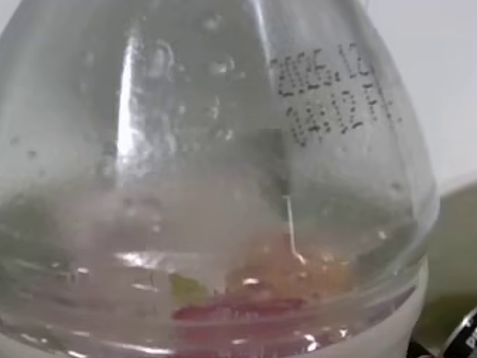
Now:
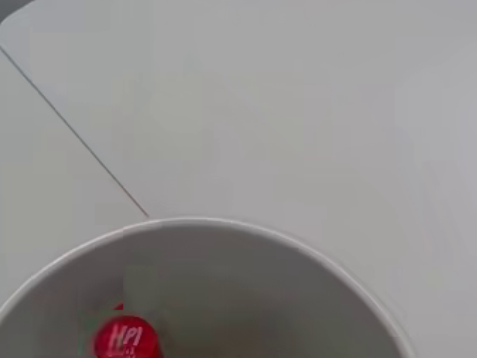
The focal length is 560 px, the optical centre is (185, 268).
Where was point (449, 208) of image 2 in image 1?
out of view
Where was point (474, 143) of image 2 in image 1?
out of view
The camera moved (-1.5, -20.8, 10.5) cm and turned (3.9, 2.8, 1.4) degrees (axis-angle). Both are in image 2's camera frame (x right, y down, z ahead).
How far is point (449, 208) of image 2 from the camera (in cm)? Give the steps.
Match in image 1: out of view, so can't triangulate
Estimated depth ~ 49.8 cm
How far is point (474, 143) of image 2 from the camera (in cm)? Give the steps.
Match in image 1: out of view, so can't triangulate
Estimated depth ~ 52.5 cm
